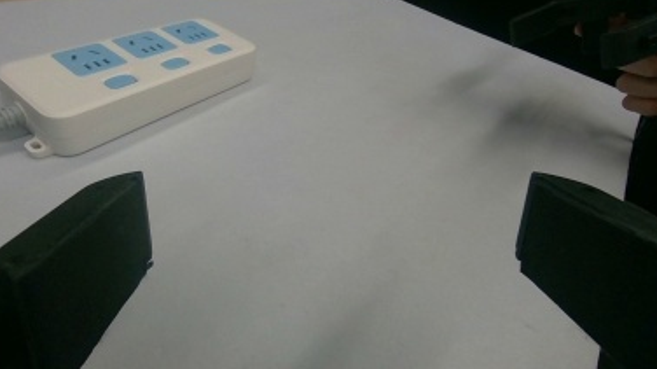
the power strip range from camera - 22 centimeters
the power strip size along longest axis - 16 centimeters
